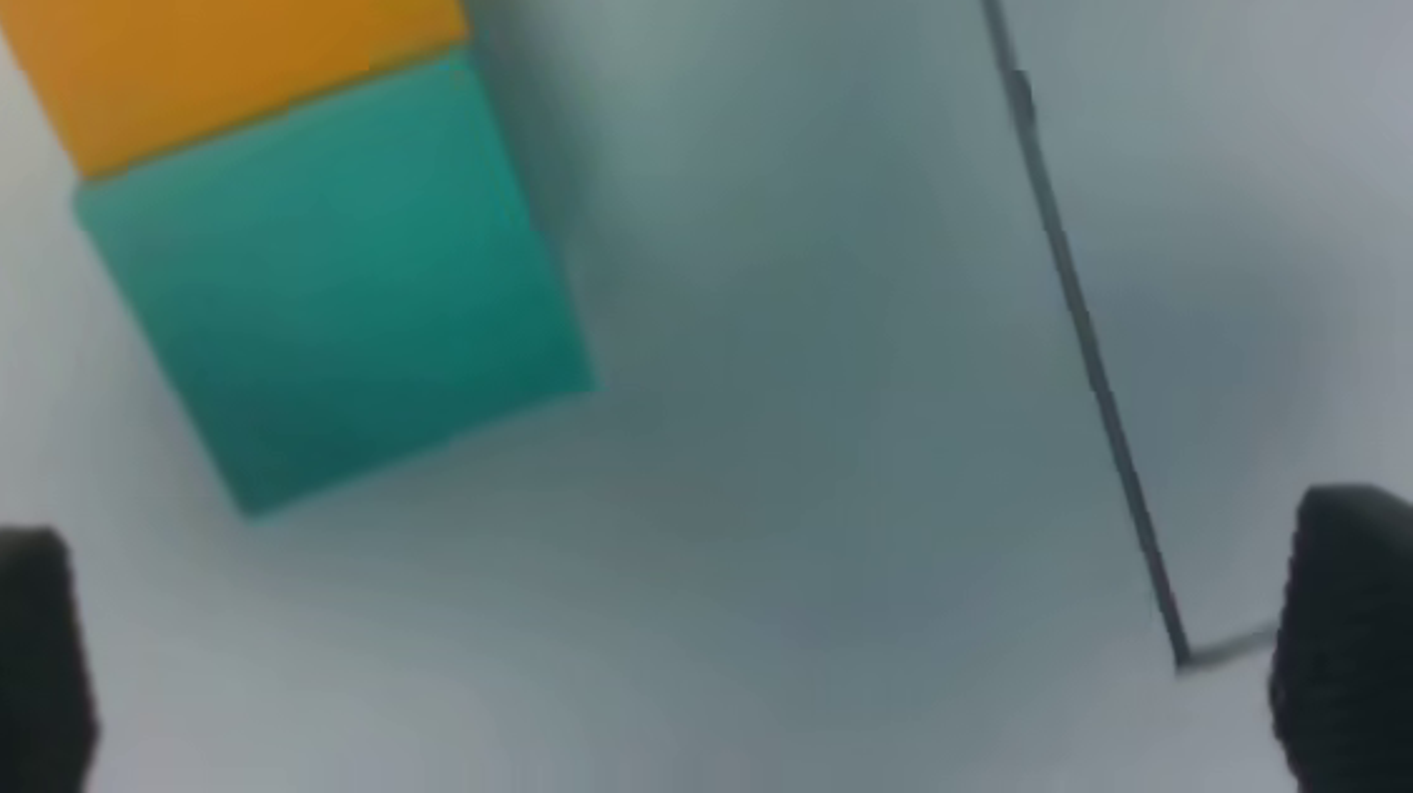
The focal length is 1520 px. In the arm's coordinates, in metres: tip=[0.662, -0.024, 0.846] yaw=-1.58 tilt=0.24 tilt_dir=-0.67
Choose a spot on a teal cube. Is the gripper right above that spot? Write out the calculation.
Teal cube: pixel (335, 272)
Going straight down, the gripper lands at: (552, 364)
Offset right in the picture ~ -0.024 m
Offset up in the picture ~ 0.013 m
Picture right, in the arm's axes = (cos(yaw), sin(yaw)) = (cos(-1.58), sin(-1.58)) = (-0.009, -1.000)
Picture up, in the arm's axes = (-sin(yaw), cos(yaw)) = (1.000, -0.009)
Move = offset right * picture right + offset up * picture up = -0.024 * (-0.009, -1.000) + 0.013 * (1.000, -0.009) = (0.013, 0.024) m
Goal = tip + move = (0.662, -0.024) + (0.013, 0.024) = (0.675, 0.000) m
Distance to move = sqrt(0.013**2 + 0.024**2) = 0.027 m
Lined up (within 0.02 m)? 0.027 >= 0.02, so no
